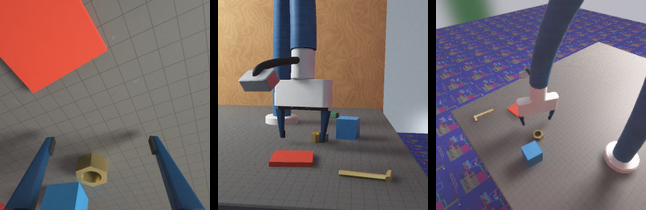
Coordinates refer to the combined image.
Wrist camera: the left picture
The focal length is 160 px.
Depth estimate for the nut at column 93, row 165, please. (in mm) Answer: 165
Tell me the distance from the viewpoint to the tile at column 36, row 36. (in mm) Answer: 104
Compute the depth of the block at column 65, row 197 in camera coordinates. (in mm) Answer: 195
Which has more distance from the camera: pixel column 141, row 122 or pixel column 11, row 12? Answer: pixel column 141, row 122
